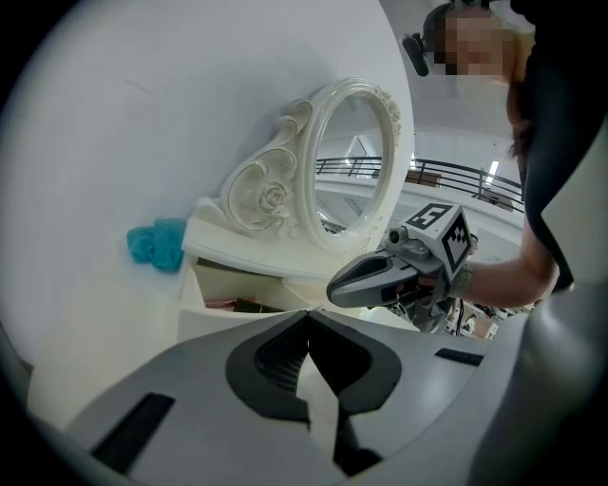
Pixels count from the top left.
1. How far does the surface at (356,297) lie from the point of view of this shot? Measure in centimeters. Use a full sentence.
The surface at (356,297) has a depth from the camera of 14.7 cm.
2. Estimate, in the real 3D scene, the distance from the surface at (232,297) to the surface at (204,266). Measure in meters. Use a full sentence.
The segment joining the surface at (232,297) and the surface at (204,266) has a length of 0.065 m.
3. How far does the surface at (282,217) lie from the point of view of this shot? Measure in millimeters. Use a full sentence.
Looking through the camera, the surface at (282,217) is about 328 mm away.
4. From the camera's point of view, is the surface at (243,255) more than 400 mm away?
no
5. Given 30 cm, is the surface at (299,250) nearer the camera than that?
no
